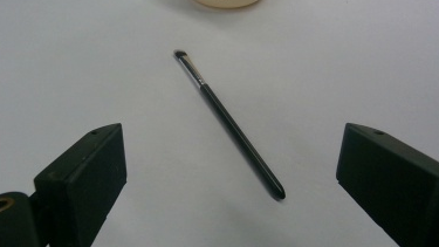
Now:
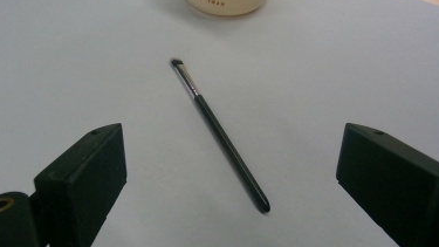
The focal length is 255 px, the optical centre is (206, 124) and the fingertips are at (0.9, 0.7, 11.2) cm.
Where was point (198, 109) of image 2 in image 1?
[205, 99]
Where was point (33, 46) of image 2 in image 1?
[34, 44]
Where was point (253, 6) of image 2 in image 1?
out of view
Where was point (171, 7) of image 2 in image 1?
[173, 2]
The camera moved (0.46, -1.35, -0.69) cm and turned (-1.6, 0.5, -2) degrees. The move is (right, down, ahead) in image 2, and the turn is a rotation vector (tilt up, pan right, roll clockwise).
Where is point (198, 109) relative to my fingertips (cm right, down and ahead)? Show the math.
Same point in image 1: (205, 99)
Lens distortion: small
Without the rotation = (205, 99) rotated by (1.6, -0.5, 2) degrees = (204, 92)
Shift in y = 92 - 109 = -17 px
Pixels from centre = 92 - 124 = -32 px
Depth = (focal length * move down - pixels from centre * move ahead) / shift = (255 * (-1.35) - (-32) * (-0.69)) / (-17) = (-344.25 - 22.08) / (-17) = -366.33 / (-17) = 21.5 cm
Right of the camera = (x - centre x) * depth / focal length = (198 - 206) * 21.5 / 255 = -0.7 cm
Down from the camera = (y - centre y) * depth / focal length = (109 - 124) * 21.5 / 255 = -1.3 cm
Offset = (right, down, depth) - fingertips = (-0.7, -1.3, 21.5) - (0.9, 0.7, 11.2) = (-1.6, -2.0, 10.3) cm
Between the fingers? no
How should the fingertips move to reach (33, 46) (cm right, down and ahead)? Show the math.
Same point in image 1: (34, 44)
Lens distortion: small
Without the rotation = (34, 44) rotated by (1.6, -0.5, 2) degrees = (32, 29)
Shift in y = 29 - 46 = -17 px
Pixels from centre = 29 - 124 = -95 px
Depth = (focal length * move down - pixels from centre * move ahead) / shift = (255 * (-1.35) - (-95) * (-0.69)) / (-17) = (-344.25 - 65.55) / (-17) = -409.8 / (-17) = 24.1 cm
Right of the camera ~ -16.5 cm
Down from the camera ~ -7.5 cm
Offset = (right, down, depth) - fingertips = (-16.5, -7.5, 24.1) - (0.9, 0.7, 11.2) = (-17.4, -8.2, 12.9) cm
Between the fingers? no
